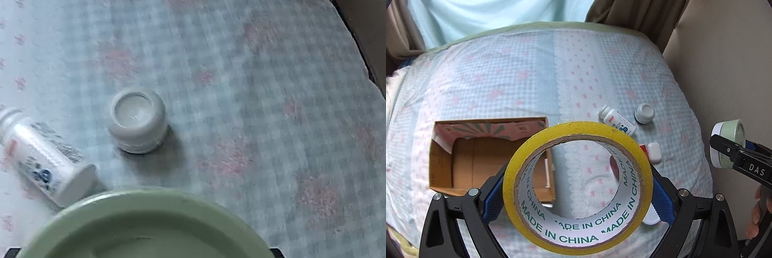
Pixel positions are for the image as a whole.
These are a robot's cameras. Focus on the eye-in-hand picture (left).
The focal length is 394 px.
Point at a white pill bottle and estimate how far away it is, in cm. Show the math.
Pixel: (48, 160)
Edges: (25, 180), (61, 141)
Size in the image = sqrt((61 - 25)^2 + (180 - 141)^2) = 53 px
Actual size ≈ 4.9 cm
Depth = focal length * actual size / size in the image = 394 * 4.9 / 53 = 36.4 cm
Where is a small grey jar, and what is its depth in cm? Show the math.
Pixel: (138, 122)
Edges: (139, 90), (139, 155)
Size in the image = 155 - 90 = 65 px
Actual size ≈ 5.8 cm
Depth = focal length * actual size / size in the image = 394 * 5.8 / 65 = 35.2 cm
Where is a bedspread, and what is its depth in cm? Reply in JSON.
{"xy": [205, 6], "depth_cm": 43.2}
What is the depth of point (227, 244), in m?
0.085
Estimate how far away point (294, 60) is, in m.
0.404
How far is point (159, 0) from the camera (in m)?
0.439
